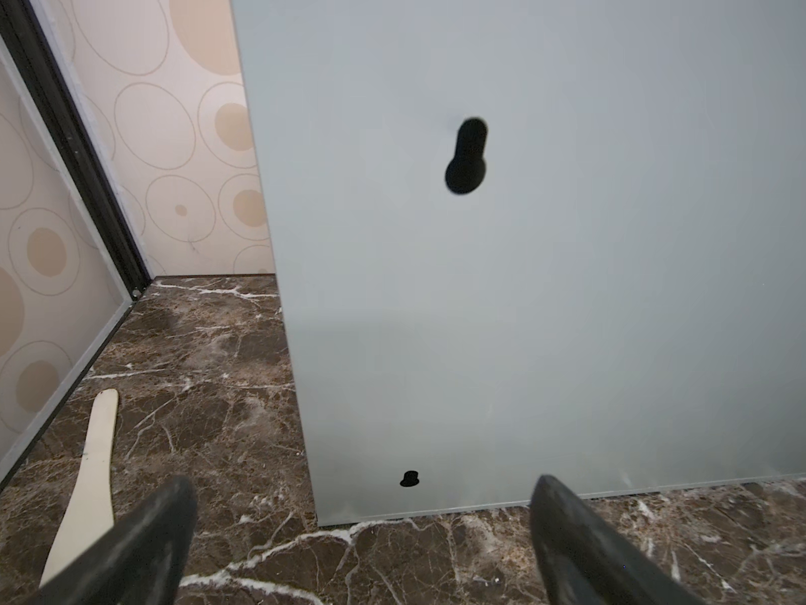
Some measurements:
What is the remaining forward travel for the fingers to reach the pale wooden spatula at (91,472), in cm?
16.0 centimetres.

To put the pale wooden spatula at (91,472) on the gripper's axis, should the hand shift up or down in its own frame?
Down.

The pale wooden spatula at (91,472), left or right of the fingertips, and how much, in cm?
25.3 centimetres to the left.

